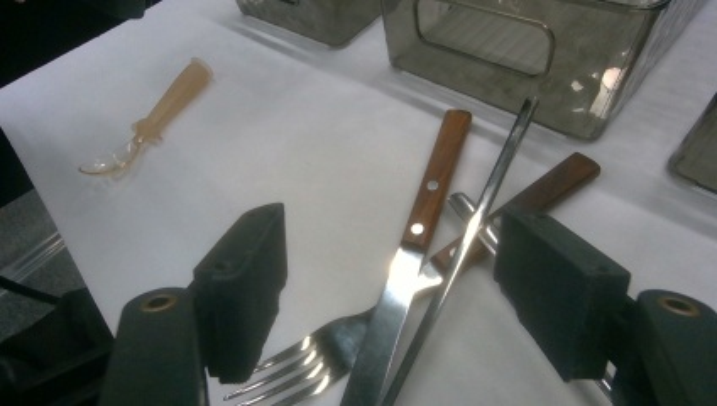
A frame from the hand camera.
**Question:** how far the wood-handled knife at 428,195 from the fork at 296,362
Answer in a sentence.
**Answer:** The wood-handled knife at 428,195 and the fork at 296,362 are 102 millimeters apart.

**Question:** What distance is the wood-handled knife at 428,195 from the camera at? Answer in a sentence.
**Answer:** The range from the camera to the wood-handled knife at 428,195 is 190 millimeters.

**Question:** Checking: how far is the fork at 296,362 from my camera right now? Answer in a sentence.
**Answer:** The camera depth at the fork at 296,362 is 163 millimeters.

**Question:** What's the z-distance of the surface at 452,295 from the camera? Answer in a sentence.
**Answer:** From the viewpoint of this photo, the surface at 452,295 is 170 millimeters away.

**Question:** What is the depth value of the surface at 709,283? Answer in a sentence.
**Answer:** The camera sees the surface at 709,283 at a depth of 151 millimeters.

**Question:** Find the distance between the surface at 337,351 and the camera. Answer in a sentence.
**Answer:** The image puts the surface at 337,351 at a depth of 162 millimeters.

